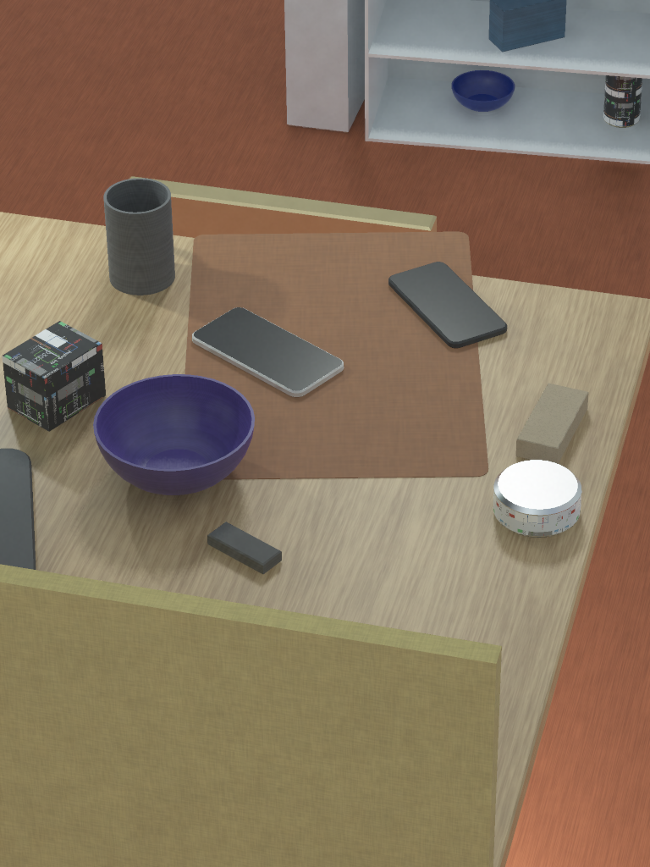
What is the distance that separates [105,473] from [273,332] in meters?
0.283

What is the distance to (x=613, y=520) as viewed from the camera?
3.920 metres

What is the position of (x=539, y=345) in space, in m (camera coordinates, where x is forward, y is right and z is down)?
(2.826, 0.228, -0.094)

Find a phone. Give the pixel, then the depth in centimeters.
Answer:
(447, 305), 287.2 centimeters

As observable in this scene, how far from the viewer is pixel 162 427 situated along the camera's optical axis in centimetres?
269.0

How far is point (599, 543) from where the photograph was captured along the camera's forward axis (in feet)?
12.723

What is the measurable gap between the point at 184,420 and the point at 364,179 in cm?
205.0

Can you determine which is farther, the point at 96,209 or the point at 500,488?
the point at 96,209

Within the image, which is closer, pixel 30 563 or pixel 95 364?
pixel 30 563

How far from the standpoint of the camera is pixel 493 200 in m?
4.626

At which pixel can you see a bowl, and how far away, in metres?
(174, 433), 2.690 metres

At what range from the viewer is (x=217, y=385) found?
2.672 m

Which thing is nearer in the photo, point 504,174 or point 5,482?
point 5,482

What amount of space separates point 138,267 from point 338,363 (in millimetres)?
261

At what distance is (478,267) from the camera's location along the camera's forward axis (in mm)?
4459

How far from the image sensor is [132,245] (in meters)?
2.870

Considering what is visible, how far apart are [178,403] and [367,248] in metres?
0.389

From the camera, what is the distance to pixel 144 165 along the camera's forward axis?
15.521 ft

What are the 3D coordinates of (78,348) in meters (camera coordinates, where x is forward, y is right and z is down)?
(2.712, -0.251, -0.087)
